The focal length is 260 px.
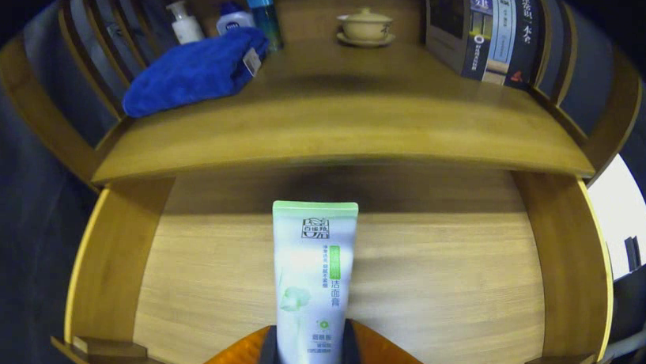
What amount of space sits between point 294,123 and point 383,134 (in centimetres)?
7.9

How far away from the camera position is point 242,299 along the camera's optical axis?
22.4 cm

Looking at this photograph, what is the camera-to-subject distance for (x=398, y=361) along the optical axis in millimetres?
79

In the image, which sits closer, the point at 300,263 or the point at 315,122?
the point at 300,263

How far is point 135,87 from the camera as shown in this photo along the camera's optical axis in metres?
0.264

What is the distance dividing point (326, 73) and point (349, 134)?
0.491 ft

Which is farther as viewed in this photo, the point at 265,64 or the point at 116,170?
the point at 265,64

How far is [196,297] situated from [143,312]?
8.9cm

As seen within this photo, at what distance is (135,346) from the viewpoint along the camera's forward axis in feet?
0.604

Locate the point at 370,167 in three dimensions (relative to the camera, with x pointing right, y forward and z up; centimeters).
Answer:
(5.7, 31.1, 2.1)

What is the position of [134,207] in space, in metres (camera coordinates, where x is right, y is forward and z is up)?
(-0.235, 0.261, -0.025)

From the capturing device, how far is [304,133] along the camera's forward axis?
0.714 feet

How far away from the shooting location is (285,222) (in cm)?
12.6

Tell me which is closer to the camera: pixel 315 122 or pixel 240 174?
pixel 315 122

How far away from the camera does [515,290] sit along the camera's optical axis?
0.196 meters

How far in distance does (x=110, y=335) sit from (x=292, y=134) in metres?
0.326

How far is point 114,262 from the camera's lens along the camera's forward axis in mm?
214

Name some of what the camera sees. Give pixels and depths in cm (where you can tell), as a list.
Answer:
- folded blue towel (192,70): 25.3 cm
- open drawer (429,287): 21.4 cm
- saucer (364,43): 36.2 cm
- white pump bottle (184,22)
- teal bottle (265,17)
